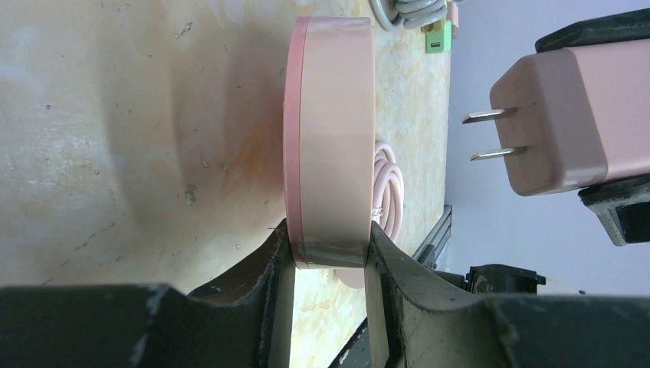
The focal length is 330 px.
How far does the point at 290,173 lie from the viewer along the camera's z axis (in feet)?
0.333

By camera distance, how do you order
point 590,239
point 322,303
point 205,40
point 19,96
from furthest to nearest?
point 590,239
point 322,303
point 205,40
point 19,96

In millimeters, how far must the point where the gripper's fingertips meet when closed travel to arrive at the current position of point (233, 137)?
61

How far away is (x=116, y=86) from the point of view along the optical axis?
0.352 feet

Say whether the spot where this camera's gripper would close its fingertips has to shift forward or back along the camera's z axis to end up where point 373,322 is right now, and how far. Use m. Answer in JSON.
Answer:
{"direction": "back", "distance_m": 0.028}

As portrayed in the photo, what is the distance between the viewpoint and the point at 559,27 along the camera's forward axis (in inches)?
22.98

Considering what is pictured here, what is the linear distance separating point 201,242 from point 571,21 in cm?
71.8

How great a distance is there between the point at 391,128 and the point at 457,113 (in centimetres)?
40.7

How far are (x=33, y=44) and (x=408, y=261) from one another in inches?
4.67

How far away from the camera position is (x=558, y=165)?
0.090m

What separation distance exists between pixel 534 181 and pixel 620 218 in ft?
0.236

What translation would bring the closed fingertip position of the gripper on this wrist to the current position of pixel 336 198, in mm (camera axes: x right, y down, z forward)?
(2, -15, -45)

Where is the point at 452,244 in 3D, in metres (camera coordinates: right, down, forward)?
(0.282, 0.140, 0.762)

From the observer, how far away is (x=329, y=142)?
100 mm

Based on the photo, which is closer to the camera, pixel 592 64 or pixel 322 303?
pixel 592 64

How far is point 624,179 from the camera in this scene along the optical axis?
91 mm

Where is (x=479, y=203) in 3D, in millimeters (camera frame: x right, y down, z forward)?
(323, 42, 716)

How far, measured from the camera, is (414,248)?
1.577ft

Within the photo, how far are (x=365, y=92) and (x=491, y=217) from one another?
70.2 centimetres

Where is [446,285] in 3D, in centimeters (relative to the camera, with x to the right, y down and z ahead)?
(2.7, 2.4, 7.8)

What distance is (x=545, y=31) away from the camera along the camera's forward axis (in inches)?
23.43

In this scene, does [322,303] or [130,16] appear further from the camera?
[322,303]

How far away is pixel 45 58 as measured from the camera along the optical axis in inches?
3.57

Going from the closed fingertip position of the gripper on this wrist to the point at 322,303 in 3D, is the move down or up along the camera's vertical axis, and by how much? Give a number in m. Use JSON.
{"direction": "down", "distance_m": 0.069}

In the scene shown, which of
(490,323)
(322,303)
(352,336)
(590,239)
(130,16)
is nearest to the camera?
(490,323)

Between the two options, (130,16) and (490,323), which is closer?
(490,323)

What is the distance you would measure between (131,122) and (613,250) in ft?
2.614
